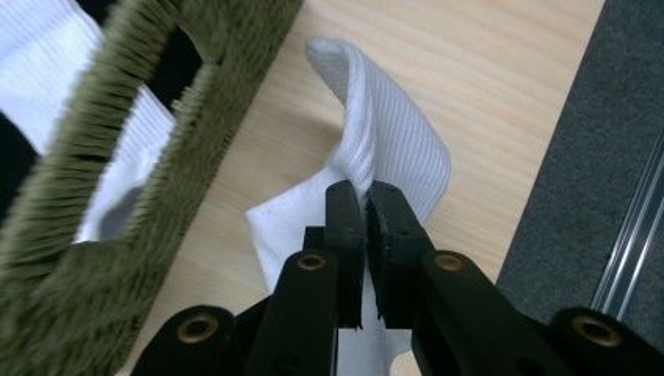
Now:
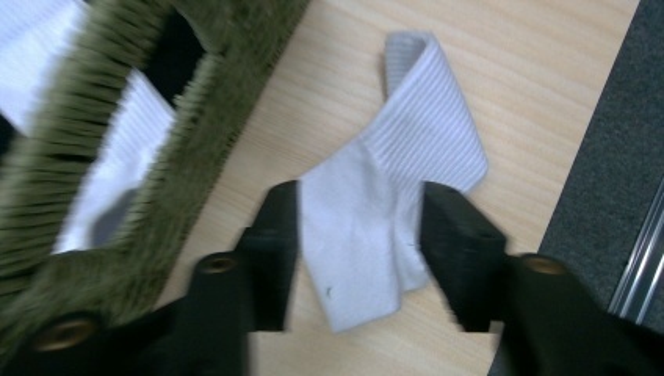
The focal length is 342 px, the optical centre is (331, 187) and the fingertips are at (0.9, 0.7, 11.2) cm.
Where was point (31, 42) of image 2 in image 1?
[36, 52]
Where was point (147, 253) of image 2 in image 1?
[150, 246]
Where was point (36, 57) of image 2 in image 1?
[42, 66]
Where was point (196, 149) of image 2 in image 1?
[195, 150]
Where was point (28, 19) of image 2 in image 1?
[33, 30]
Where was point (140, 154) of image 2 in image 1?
[140, 155]
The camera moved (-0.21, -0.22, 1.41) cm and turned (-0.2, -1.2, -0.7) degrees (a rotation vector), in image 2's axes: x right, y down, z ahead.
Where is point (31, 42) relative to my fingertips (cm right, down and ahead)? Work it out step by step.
Match in image 1: (36, 52)
Lens distortion: small
With the camera's turn undone = (36, 52) rotated by (0.2, 1.2, 0.7) degrees = (50, 50)
Shift in x = 50 - 31 = 19 px
Pixels from centre = 50 - 331 = -281 px
Depth = (focal length * move right - pixels from centre * move ahead) / shift = (342 * (-0.21) - (-281) * 1.41) / 19 = (-71.82 - (-396.21)) / 19 = 324.39 / 19 = 17.1 cm
Right of the camera: about -15.2 cm
Down from the camera: about -7.3 cm
From the fingertips = (right, down, depth) - fingertips = (-15.2, -7.3, 17.1) - (0.9, 0.7, 11.2) = (-16.1, -8.0, 5.9) cm
Between the fingers? no
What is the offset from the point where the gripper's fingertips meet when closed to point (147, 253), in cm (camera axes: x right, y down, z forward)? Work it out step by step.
Match in image 1: (150, 246)
Lens distortion: small
With the camera's turn undone = (150, 246) rotated by (0.2, 1.2, 0.7) degrees = (158, 242)
Shift in x = 158 - 147 = 11 px
Pixels from centre = 158 - 331 = -173 px
Depth = (focal length * move right - pixels from centre * move ahead) / shift = (342 * (-0.21) - (-173) * 1.41) / 11 = (-71.82 - (-243.93)) / 11 = 172.11 / 11 = 15.6 cm
Right of the camera = (x - centre x) * depth / focal length = (147 - 331) * 15.6 / 342 = -8.4 cm
Down from the camera = (y - centre y) * depth / focal length = (253 - 187) * 15.6 / 342 = 3.0 cm
From the fingertips = (right, down, depth) - fingertips = (-8.4, 3.0, 15.6) - (0.9, 0.7, 11.2) = (-9.3, 2.3, 4.4) cm
Between the fingers? no
